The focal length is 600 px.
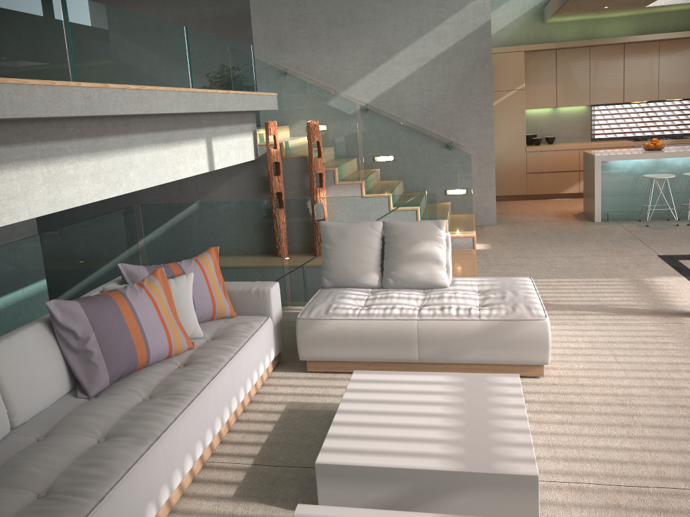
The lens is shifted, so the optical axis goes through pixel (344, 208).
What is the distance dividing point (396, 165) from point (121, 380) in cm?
460

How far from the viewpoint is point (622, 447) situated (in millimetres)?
2878

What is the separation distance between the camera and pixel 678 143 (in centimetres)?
951

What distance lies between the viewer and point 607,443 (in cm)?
292

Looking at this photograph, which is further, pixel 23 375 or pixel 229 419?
pixel 229 419

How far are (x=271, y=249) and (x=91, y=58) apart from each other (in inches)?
85.6

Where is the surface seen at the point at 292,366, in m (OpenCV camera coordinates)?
(-0.36, 1.08, 4.07)

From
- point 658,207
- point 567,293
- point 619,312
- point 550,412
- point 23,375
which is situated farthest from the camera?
point 658,207

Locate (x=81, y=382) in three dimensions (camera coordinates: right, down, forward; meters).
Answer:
(-1.31, 0.87, 2.97)

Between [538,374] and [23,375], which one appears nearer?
[23,375]

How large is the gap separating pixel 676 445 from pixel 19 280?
4.05m

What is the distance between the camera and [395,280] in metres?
4.33

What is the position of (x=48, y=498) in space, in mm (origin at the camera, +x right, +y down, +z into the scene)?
(-1065, 1041, 2136)

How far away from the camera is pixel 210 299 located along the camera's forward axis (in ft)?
12.5

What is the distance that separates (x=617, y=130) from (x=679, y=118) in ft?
3.27

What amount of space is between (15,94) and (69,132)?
0.86 metres

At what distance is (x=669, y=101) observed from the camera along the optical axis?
33.2ft

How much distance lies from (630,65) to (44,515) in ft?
33.1

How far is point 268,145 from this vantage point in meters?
7.06

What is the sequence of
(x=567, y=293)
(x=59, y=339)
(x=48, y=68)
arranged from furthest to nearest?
(x=567, y=293) → (x=48, y=68) → (x=59, y=339)

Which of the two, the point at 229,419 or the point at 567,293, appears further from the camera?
the point at 567,293

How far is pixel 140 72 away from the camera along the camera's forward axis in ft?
14.9

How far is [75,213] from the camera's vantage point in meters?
7.95
